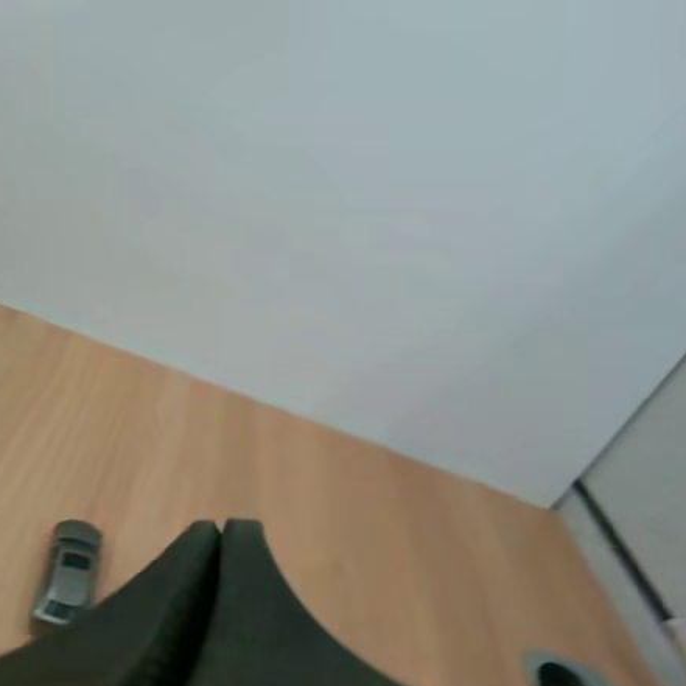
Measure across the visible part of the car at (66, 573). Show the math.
Real size ≈ 2.5 cm
Edge pixels: (45, 568), (96, 581)
Size in the image = √((96 − 45)² + (581 − 568)²) = 53 px
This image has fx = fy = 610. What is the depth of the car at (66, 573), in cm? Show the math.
Depth = focal length × real size ÷ size in the image = 610 × 2.5 ÷ 53 = 28.8 cm
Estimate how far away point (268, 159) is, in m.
0.424
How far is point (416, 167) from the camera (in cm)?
43.0
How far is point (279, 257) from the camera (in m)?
0.463
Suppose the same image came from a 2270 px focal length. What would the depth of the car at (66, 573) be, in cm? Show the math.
Depth = focal length × real size ÷ size in the image = 2270 × 2.5 ÷ 53 = 107.1 cm
